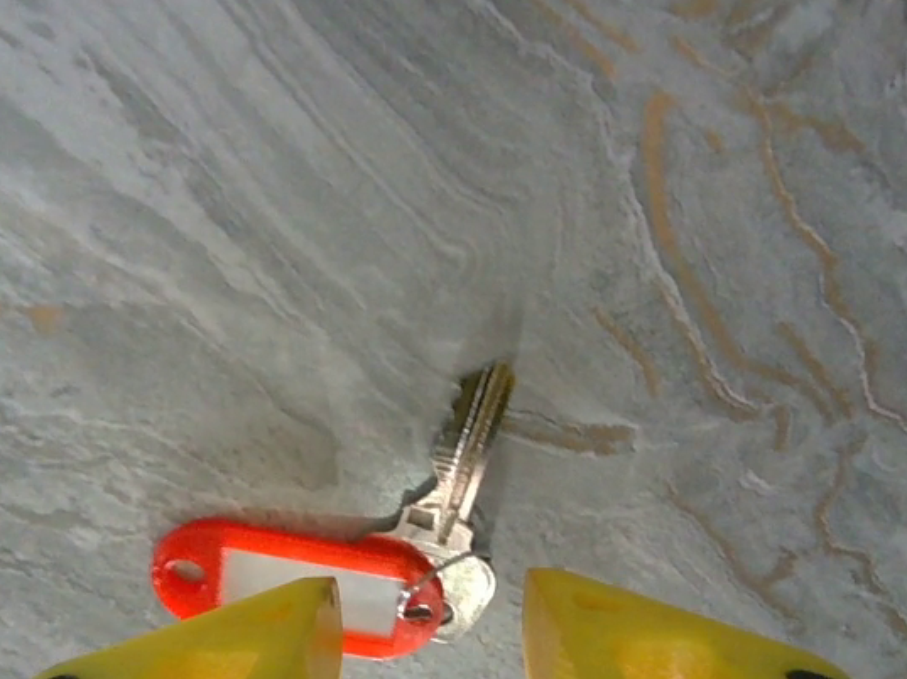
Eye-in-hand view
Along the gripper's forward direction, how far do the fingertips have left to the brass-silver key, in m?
~0.017 m
